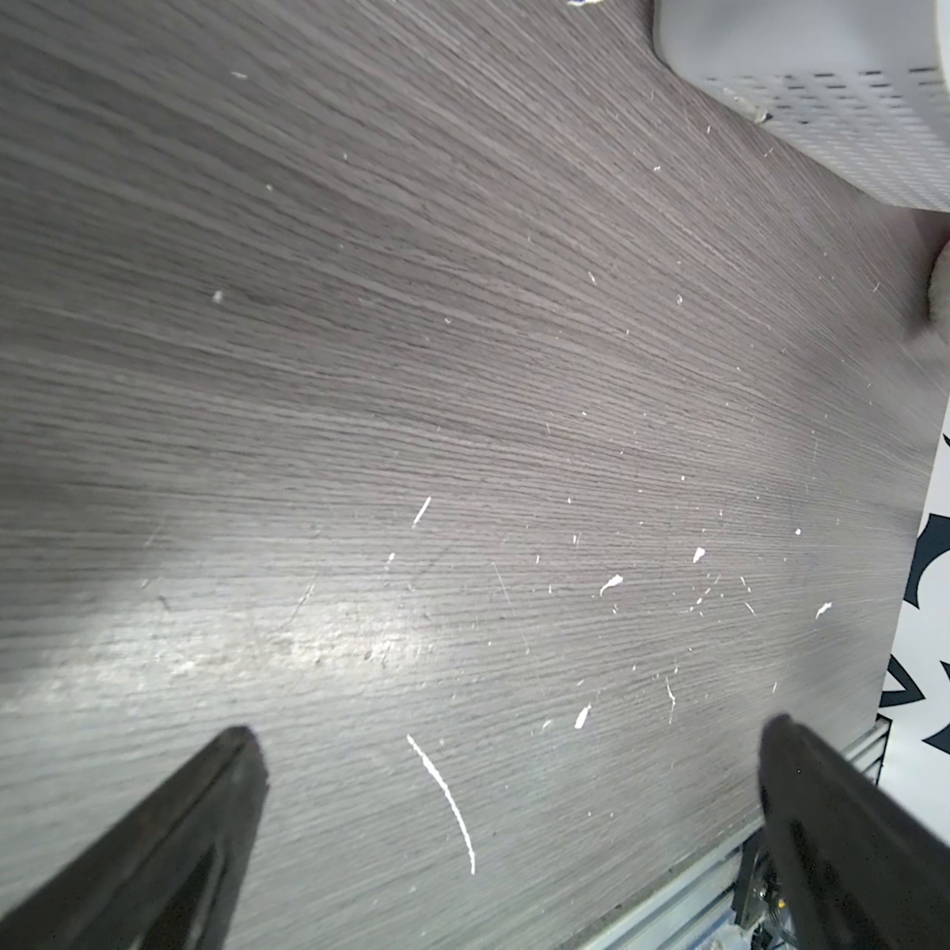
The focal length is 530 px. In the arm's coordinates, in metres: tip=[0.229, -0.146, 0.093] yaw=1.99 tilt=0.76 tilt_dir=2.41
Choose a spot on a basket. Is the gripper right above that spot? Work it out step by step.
Basket: pixel (873, 81)
Spot straight below the gripper: (320, 607)
Offset right in the image ≈ 0.165 m
Offset up in the image ≈ 0.151 m
Image right, in the arm's axes = (cos(yaw), sin(yaw)) = (cos(1.99), sin(1.99)) = (-0.407, 0.913)
Image up, in the arm's axes = (-sin(yaw), cos(yaw)) = (-0.913, -0.407)
Move = offset right × image right + offset up × image up = 0.165 × (-0.407, 0.913) + 0.151 × (-0.913, -0.407) = (-0.205, 0.089) m
Goal = tip + move = (0.229, -0.146) + (-0.205, 0.089) = (0.024, -0.057) m
Distance to move = √((-0.205)² + 0.089²) = 0.223 m
Lined up (within 0.02 m)? 0.223 ≥ 0.02, so no
